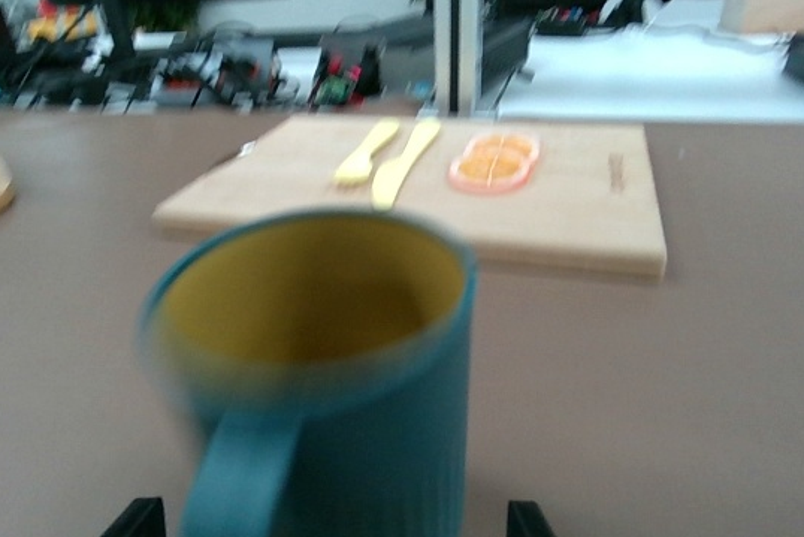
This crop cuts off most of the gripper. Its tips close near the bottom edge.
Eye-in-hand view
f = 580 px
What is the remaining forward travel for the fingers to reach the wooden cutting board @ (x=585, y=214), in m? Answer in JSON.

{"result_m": 0.202}

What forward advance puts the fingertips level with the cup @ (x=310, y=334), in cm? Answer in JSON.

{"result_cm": 3.5}

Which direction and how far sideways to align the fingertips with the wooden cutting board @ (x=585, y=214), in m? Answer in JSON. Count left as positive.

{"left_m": -0.141}

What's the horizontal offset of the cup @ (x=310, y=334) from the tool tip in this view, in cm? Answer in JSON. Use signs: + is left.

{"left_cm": 1.1}

